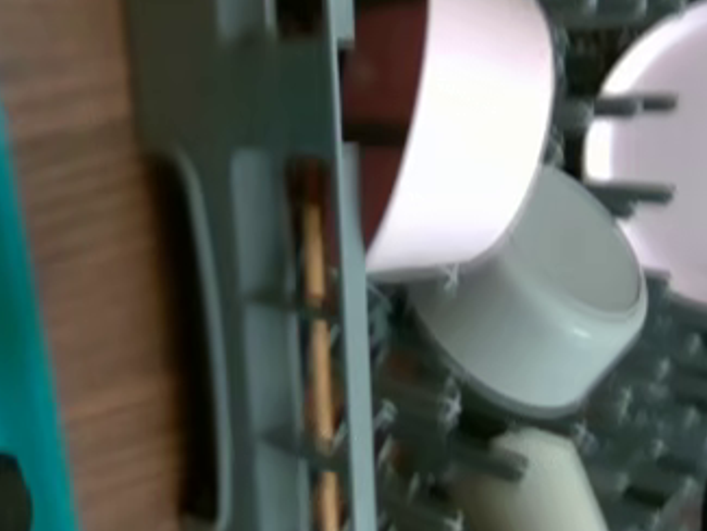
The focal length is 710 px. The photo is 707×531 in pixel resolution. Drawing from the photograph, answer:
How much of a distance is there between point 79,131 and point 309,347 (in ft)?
0.367

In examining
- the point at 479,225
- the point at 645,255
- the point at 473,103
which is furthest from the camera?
the point at 645,255

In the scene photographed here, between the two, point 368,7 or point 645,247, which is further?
point 645,247

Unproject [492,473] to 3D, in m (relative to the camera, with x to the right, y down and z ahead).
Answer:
(0.072, 0.107, 0.367)

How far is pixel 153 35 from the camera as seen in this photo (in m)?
0.245

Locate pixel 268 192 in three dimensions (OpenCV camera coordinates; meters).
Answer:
(-0.027, -0.023, 0.227)

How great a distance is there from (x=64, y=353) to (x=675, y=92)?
0.374m

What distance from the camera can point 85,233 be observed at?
25.7 cm

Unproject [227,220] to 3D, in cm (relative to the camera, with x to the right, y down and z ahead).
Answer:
(-4.2, -1.5, 23.9)

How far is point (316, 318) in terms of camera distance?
0.739 ft

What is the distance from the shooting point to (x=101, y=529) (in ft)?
0.917

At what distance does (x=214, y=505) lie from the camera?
0.288 meters

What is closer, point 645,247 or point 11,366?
point 11,366

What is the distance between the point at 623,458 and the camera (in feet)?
1.896

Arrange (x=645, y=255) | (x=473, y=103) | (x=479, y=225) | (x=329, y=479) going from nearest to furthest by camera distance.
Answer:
(x=473, y=103) → (x=479, y=225) → (x=329, y=479) → (x=645, y=255)

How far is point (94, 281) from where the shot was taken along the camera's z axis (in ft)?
0.860

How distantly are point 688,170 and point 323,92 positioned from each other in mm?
326

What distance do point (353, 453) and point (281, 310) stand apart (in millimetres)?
52

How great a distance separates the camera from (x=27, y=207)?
240mm

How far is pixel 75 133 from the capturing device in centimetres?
24.8

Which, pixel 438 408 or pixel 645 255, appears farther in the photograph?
pixel 645 255

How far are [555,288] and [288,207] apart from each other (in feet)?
0.382

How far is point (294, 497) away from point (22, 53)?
17.8 cm
